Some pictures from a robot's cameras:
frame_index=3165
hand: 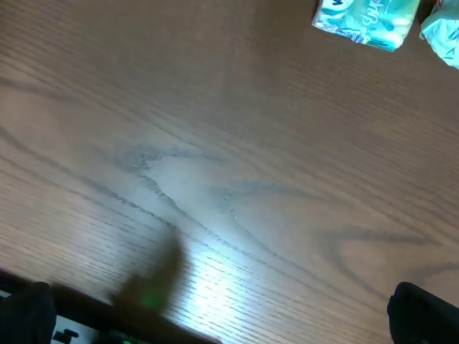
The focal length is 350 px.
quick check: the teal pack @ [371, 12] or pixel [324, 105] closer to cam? the teal pack @ [371, 12]
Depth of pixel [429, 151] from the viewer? 32.9 cm
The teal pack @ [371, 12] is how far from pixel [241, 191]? 18.2 cm
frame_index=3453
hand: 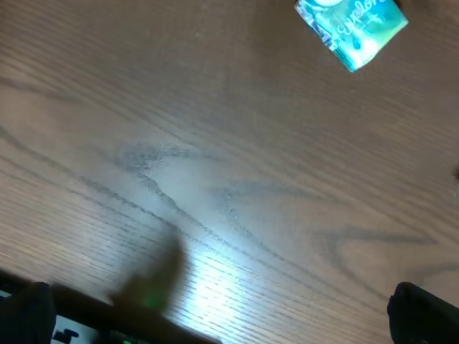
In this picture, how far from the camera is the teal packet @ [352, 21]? 27.7 cm
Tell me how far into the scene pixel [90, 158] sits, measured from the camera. 32.8 cm
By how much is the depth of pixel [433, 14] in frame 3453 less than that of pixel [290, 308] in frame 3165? 4.9 cm
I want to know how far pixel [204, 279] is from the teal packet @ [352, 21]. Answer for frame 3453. 26.8 cm
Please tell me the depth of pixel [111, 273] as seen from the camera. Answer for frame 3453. 34.9 cm
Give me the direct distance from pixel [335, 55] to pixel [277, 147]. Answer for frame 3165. 9.5 cm
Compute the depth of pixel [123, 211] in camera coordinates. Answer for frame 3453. 33.7 cm
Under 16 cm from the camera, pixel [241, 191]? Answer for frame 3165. nope
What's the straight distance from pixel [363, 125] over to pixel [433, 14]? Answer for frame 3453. 10.9 cm
